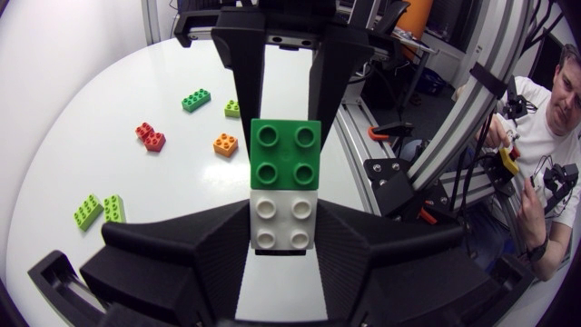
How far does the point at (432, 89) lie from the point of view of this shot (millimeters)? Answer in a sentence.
Measured from the camera, the point at (432, 89) is 2136 millimetres away.
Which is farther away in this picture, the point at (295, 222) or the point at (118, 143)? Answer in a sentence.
Comparing the point at (118, 143) and the point at (295, 222), the more distant object is the point at (118, 143).
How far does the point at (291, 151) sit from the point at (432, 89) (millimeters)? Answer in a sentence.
The segment joining the point at (432, 89) and the point at (291, 151) has a length of 2985 millimetres.
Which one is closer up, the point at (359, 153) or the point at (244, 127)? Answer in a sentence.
Of the two, the point at (359, 153) and the point at (244, 127), the one nearest the camera is the point at (244, 127).
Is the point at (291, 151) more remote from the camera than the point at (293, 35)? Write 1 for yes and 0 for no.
0
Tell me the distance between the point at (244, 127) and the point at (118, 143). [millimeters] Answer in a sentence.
The point at (244, 127) and the point at (118, 143) are 396 millimetres apart.
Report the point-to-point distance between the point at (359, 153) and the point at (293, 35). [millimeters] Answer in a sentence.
Between the point at (359, 153) and the point at (293, 35), the distance is 250 millimetres.
